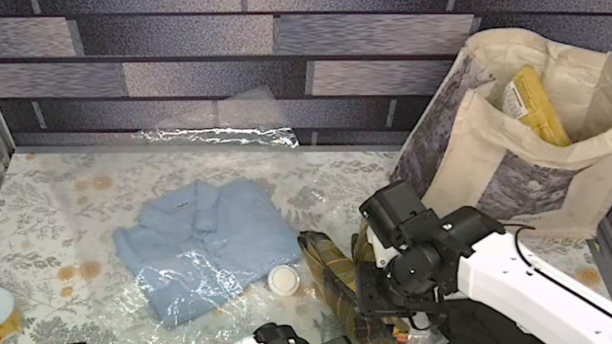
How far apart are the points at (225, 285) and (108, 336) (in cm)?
20.5
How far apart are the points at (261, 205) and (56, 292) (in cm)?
39.0
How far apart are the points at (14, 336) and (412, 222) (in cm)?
66.1
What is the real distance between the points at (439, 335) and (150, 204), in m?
0.559
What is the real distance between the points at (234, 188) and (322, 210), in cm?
17.3
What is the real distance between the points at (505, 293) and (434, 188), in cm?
47.0
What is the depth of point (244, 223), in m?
1.092
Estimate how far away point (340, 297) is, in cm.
89.1
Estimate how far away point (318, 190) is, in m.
1.167
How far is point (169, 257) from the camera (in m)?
1.026
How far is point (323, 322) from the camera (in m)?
0.989
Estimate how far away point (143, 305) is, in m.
0.993
